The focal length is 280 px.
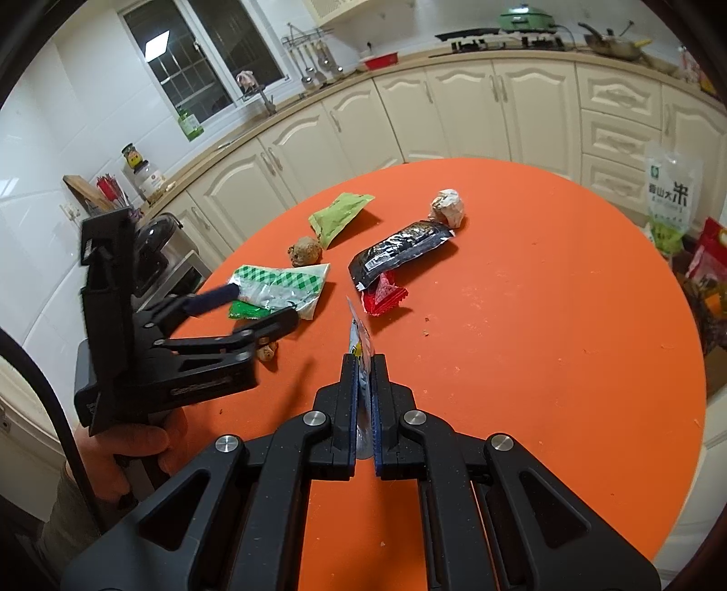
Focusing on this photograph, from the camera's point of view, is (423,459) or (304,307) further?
(304,307)

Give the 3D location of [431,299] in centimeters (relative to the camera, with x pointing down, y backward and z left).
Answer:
(0.5, -20.5, -5.3)

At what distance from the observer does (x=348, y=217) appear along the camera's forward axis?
297 mm

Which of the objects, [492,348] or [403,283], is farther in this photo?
[403,283]

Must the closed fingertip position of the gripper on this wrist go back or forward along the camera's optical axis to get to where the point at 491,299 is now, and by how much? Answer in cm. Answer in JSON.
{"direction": "forward", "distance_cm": 5.5}

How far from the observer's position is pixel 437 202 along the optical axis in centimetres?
24.2

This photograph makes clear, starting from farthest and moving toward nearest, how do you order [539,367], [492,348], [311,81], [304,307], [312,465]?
1. [311,81]
2. [304,307]
3. [492,348]
4. [539,367]
5. [312,465]

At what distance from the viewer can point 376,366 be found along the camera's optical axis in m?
0.109

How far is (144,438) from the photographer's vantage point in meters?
0.112

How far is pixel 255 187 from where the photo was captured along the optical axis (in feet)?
3.973

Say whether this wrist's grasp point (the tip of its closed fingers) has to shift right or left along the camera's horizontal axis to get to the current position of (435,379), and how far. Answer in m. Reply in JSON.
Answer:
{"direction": "right", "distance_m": 0.046}

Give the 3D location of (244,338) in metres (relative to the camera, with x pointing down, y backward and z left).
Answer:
(0.025, -0.148, 0.066)

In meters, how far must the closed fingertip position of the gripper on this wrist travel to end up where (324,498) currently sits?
0.089

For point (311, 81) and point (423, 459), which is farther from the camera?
point (311, 81)

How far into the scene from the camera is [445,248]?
0.234 meters

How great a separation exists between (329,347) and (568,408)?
0.172 m

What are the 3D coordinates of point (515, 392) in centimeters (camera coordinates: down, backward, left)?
(5.7, -13.7, -8.9)

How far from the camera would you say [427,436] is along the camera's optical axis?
0.232 ft

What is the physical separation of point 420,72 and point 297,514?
166.5 centimetres

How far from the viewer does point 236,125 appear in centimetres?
141.9

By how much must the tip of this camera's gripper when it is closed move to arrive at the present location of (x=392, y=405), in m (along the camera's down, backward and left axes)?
(0.001, 0.042, -0.010)

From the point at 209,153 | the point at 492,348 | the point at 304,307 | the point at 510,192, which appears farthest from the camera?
the point at 209,153

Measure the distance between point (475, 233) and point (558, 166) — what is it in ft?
4.218

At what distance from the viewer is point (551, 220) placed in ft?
0.684

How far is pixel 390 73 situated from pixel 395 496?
1.778 metres

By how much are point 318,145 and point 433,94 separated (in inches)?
27.26

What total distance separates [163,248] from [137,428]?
0.641m
